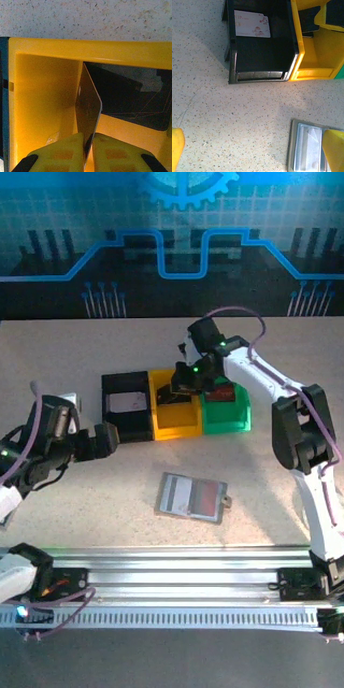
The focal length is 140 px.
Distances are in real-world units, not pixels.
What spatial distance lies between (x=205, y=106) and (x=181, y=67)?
85 mm

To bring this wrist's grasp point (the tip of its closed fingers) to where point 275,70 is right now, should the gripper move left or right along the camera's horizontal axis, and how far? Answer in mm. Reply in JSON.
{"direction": "right", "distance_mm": 35}

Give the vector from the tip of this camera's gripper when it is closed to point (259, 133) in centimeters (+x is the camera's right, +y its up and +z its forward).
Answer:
(0.7, -6.0, 18.3)

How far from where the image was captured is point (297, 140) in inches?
11.48

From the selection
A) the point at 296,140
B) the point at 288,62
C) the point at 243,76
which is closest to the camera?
the point at 243,76

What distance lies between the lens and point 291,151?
0.284m

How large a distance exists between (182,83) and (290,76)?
7.96 inches

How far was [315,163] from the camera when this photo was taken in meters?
0.295

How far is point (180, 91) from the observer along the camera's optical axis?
9.49 inches

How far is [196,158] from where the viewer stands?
0.231 m

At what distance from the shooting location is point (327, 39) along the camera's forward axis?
1.084 feet

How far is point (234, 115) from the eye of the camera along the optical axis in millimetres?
266

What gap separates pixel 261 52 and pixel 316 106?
0.178 m

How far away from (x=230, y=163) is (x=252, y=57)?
0.684 ft

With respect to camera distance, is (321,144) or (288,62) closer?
(288,62)

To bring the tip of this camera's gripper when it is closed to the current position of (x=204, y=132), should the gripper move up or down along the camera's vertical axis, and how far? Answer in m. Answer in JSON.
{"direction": "down", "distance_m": 0.049}

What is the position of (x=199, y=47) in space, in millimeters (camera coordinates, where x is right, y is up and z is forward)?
(-114, 75, 267)

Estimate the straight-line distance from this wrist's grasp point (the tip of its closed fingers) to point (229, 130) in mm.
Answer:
178

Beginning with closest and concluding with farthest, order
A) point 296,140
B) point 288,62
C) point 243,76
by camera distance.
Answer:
point 243,76, point 288,62, point 296,140

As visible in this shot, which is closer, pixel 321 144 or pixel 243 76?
pixel 243 76

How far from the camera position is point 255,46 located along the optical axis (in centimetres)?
30.1

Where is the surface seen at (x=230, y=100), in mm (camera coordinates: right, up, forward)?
(-53, -29, 268)

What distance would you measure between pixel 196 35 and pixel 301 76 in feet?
0.736

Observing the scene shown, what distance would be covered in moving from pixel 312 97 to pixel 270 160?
170 millimetres

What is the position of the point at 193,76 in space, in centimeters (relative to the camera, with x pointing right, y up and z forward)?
(-12.0, 1.8, 25.3)

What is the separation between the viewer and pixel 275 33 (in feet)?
1.005
